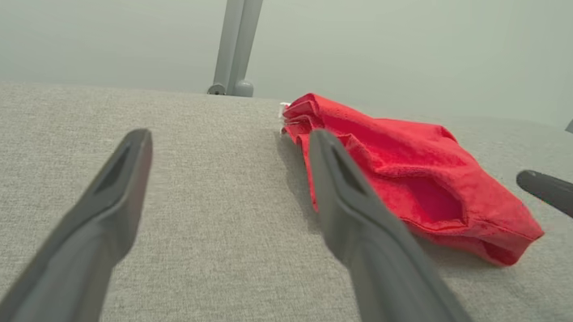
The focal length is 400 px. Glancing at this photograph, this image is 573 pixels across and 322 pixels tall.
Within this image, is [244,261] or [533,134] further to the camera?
[533,134]

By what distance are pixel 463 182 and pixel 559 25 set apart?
91.5 cm

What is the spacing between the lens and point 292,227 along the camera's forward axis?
28.6cm

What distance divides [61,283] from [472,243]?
0.942 ft

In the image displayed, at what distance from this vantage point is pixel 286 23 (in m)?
0.753

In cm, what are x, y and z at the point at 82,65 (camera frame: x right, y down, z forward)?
(-36.6, -17.1, 65.7)

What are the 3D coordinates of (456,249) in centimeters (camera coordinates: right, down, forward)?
(12.2, 6.3, 31.9)

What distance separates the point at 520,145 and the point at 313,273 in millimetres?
401

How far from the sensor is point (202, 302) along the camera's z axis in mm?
221

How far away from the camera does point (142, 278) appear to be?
220 millimetres

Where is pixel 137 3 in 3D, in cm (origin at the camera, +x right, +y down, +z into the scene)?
(-25.3, -27.0, 62.8)

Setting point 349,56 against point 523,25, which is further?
point 523,25

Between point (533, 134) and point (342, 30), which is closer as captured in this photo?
point (533, 134)

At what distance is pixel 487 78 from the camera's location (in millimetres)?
998

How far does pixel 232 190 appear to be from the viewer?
0.983ft

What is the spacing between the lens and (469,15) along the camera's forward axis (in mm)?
874

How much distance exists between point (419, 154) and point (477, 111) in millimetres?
858

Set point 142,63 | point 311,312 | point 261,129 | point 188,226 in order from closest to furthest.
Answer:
point 311,312 < point 188,226 < point 261,129 < point 142,63

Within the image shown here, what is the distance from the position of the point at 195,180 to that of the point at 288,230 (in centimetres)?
7.8

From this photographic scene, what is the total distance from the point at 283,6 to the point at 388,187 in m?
0.547

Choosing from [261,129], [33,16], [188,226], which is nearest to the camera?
[188,226]

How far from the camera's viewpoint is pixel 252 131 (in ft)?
1.260

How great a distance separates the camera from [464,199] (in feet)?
0.891
